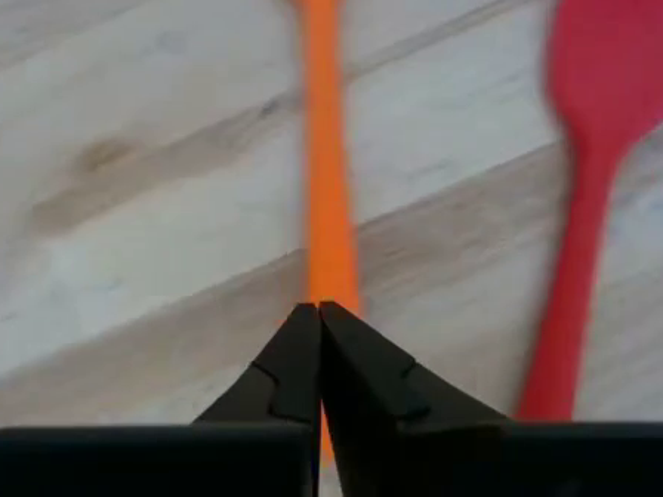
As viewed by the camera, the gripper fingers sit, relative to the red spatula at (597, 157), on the left.
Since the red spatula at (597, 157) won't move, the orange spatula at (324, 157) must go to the right in the image to meet it.
